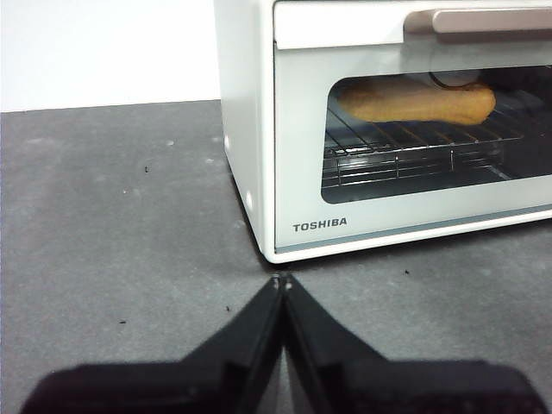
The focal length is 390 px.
> Please find the distance between the oven handle and the gripper's fingertips. In inches, please.
8.4 inches
